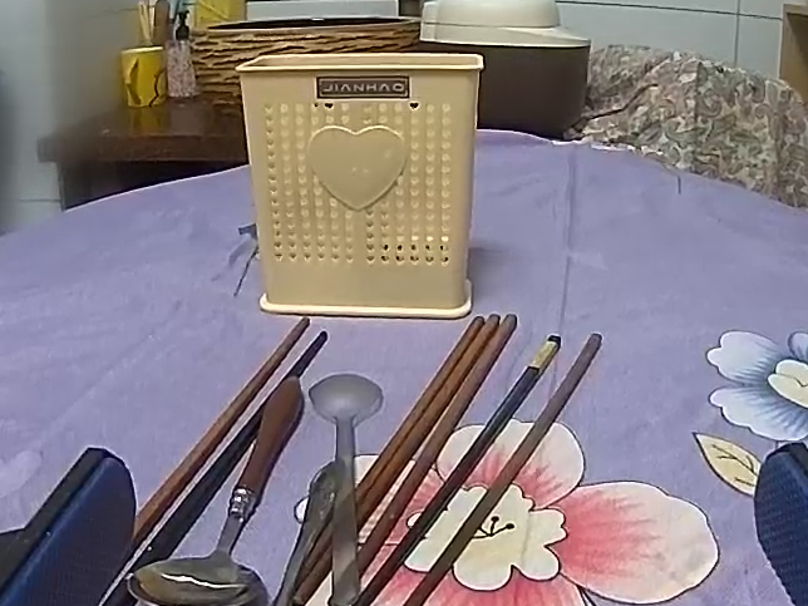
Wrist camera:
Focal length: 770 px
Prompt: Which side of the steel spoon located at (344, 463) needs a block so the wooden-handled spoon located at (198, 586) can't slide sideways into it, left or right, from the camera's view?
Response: left

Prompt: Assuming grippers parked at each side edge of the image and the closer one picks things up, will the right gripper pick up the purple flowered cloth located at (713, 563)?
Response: yes

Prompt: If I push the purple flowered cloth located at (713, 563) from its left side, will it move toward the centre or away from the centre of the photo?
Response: away from the centre

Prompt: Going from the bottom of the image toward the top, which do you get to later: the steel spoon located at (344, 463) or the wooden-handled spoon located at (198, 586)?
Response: the steel spoon

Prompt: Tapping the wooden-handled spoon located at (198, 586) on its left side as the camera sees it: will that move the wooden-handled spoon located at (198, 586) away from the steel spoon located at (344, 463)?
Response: no

